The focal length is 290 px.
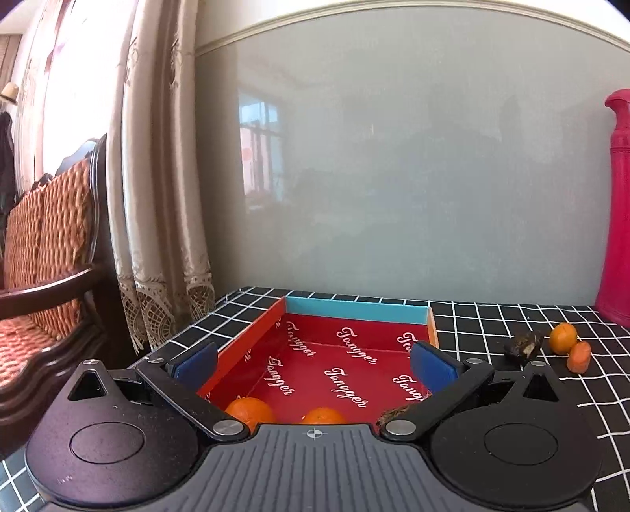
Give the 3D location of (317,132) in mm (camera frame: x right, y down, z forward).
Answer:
(3, -245, 478)

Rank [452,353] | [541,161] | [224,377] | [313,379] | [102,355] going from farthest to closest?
[102,355], [541,161], [452,353], [313,379], [224,377]

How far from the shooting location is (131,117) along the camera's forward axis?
417 millimetres

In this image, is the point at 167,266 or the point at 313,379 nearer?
the point at 313,379

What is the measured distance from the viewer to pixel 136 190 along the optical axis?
45.8 centimetres

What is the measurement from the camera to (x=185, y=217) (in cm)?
52.3

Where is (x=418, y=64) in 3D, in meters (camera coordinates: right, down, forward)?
(0.174, -0.347, 0.383)

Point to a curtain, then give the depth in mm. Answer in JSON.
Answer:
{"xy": [157, 177], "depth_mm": 491}

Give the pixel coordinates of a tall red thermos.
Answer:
(618, 196)

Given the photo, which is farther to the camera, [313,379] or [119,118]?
[119,118]

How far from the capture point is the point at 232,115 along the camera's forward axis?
52.2 cm

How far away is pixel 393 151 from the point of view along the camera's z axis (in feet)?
1.457

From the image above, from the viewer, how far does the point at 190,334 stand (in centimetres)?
36.9

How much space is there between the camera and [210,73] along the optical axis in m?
0.511

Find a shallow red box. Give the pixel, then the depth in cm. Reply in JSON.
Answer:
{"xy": [275, 335], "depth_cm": 31.6}

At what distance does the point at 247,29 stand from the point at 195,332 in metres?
0.597

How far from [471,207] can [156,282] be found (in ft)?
1.890

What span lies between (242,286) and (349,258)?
241 millimetres

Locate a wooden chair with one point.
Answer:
[47,256]

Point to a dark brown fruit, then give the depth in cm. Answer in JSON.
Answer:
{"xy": [522, 345], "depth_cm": 25.4}

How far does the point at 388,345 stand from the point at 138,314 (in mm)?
490

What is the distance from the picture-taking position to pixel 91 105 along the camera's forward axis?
31.97 inches
